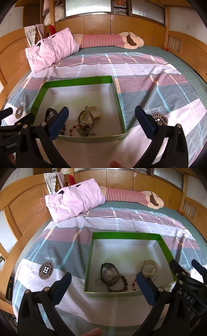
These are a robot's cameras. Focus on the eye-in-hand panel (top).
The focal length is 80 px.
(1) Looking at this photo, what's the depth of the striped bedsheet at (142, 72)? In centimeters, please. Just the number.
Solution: 43.5
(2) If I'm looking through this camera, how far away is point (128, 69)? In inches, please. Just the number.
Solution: 18.3
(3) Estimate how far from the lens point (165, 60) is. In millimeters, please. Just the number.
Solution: 577
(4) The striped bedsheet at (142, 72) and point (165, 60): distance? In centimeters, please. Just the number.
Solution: 43.4
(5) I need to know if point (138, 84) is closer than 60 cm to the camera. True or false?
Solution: True
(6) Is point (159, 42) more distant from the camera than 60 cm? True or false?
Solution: True
